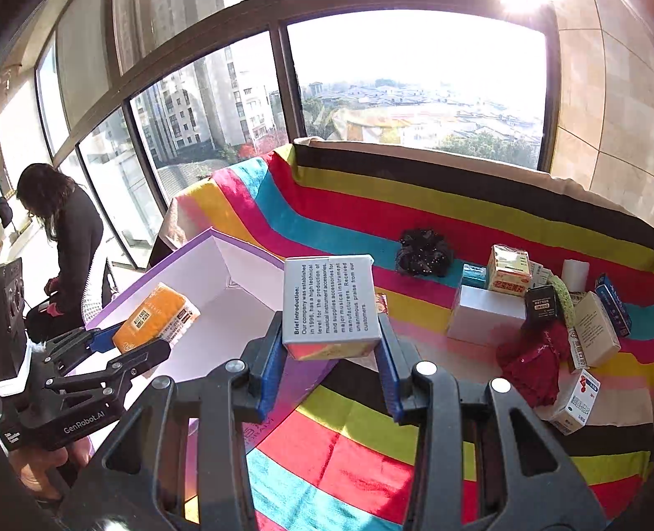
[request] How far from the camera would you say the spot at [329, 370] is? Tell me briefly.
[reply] 31.0 cm or so.
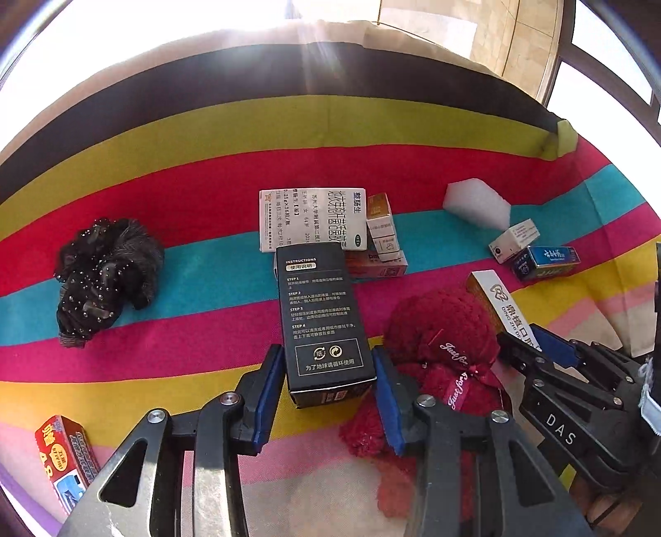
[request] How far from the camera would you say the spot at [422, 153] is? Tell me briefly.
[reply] 18.7 cm or so.
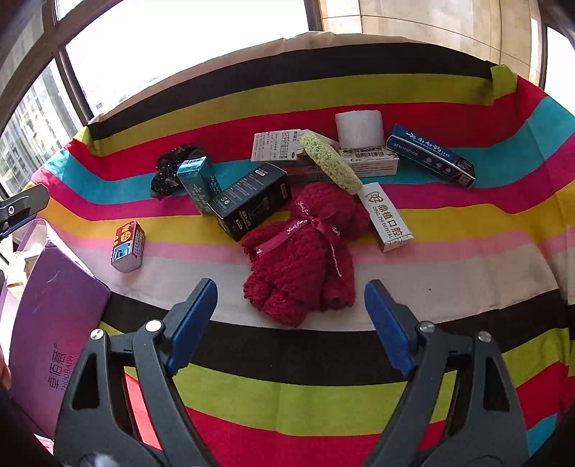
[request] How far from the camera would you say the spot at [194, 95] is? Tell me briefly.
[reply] 26.9 cm or so.
